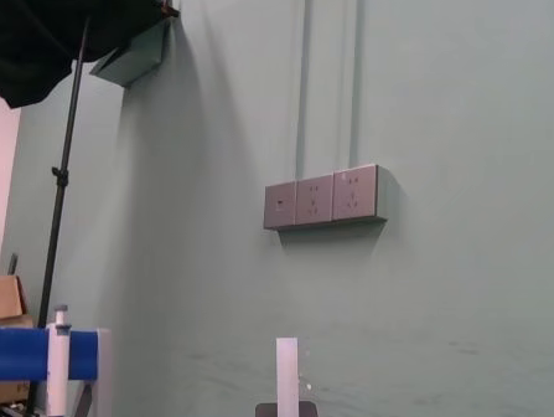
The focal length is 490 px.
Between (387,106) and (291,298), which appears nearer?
(387,106)

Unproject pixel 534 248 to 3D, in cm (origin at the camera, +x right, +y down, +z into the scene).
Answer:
(33.4, 5.3, 64.3)

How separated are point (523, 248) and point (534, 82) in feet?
0.750

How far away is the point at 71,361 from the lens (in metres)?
0.648

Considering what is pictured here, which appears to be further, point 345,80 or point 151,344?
point 151,344

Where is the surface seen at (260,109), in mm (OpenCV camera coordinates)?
(-38, -219, 1110)

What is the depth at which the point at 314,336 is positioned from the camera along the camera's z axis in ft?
2.859

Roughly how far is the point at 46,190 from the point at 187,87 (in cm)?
109.5

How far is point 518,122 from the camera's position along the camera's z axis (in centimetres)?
69.4

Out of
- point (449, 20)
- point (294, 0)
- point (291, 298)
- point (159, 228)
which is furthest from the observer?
point (159, 228)

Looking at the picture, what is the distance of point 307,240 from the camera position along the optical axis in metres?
0.929

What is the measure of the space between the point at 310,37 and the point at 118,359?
3.279 ft

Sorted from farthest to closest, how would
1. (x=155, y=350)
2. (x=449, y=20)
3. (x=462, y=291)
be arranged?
(x=155, y=350) → (x=449, y=20) → (x=462, y=291)

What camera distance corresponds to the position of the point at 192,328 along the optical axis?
44.79 inches

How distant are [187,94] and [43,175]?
3.782 ft

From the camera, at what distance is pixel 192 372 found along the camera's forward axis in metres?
1.105

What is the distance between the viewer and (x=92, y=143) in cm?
179.2

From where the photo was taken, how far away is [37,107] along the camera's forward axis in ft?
7.867

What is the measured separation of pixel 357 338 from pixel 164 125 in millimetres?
893

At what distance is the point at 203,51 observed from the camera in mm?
1333

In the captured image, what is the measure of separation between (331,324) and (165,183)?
0.704m

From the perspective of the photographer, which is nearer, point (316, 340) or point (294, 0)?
point (316, 340)

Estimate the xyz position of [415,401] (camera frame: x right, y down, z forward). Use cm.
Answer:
(20.5, 28.5, 71.0)
